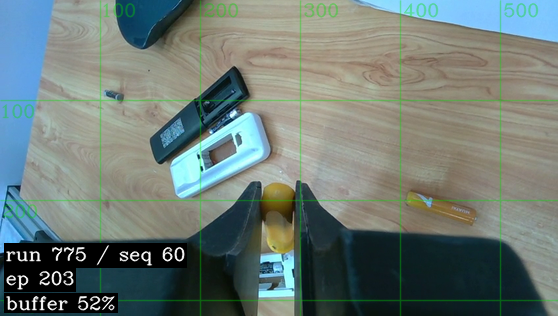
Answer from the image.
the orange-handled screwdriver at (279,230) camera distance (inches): 5.2
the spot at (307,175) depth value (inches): 10.0
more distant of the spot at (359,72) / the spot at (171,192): spot at (171,192)
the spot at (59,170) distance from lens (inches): 20.6
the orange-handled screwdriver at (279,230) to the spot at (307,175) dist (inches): 5.0
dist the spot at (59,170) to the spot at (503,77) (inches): 25.8
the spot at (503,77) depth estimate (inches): 7.2
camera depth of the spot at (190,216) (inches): 13.0
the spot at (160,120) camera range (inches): 14.6
